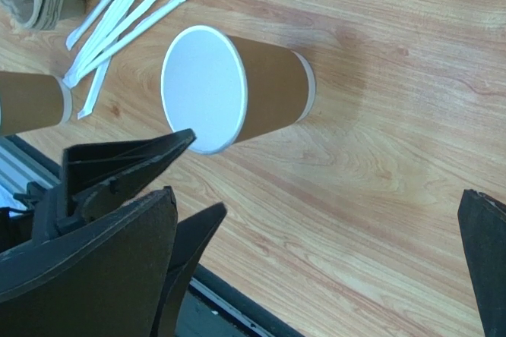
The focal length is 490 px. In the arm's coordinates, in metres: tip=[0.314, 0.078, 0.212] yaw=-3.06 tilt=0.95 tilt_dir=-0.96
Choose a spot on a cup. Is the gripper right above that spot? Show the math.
Cup: pixel (237, 82)
Spot straight below the gripper: (499, 143)
Gap right in the image ≈ -0.139 m
Gap up in the image ≈ 0.039 m
Image right, in the arm's axes = (cos(yaw), sin(yaw)) = (cos(-3.06), sin(-3.06)) = (-0.997, -0.082)
Image up, in the arm's axes = (-sin(yaw), cos(yaw)) = (0.082, -0.997)
Move = gap right * image right + gap up * image up = -0.139 * (-0.997, -0.082) + 0.039 * (0.082, -0.997) = (0.142, -0.027) m
New position = tip + move = (0.314, 0.078) + (0.142, -0.027) = (0.456, 0.051) m
Distance to move = sqrt(0.142^2 + (-0.027)^2) = 0.145 m
Lined up (within 0.02 m)? 0.145 >= 0.02, so no
